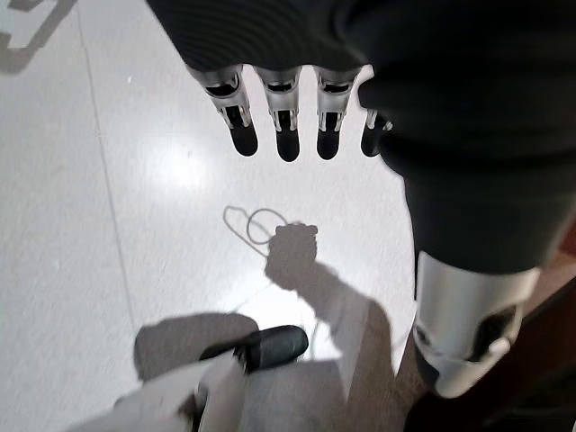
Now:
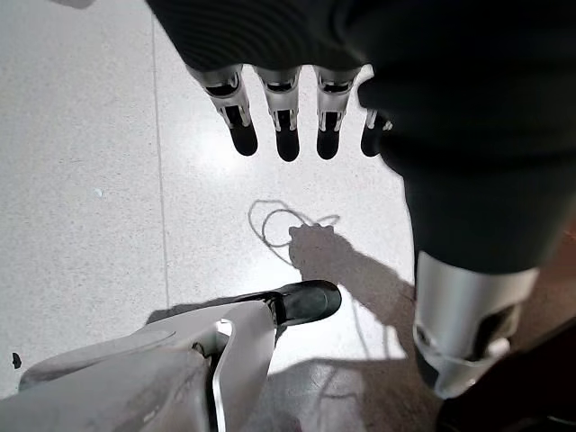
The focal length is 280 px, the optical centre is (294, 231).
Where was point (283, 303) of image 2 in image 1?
[252, 354]
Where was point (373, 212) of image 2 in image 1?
[328, 251]
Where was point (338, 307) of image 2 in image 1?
[305, 348]
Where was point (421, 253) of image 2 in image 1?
on the gripper
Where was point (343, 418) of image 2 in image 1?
out of view
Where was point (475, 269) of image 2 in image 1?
on the gripper
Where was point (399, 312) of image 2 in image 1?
[360, 341]
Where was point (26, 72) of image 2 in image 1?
out of view
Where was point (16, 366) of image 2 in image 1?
out of view
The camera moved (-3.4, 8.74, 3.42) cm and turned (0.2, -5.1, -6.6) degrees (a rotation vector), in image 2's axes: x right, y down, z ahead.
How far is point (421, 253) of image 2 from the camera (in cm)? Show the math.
In image 1: it moves with the camera, so can't triangulate
Depth ~ 7.8 cm
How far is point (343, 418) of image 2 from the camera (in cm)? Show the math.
In image 1: out of view, so can't triangulate
Depth ~ 46.3 cm
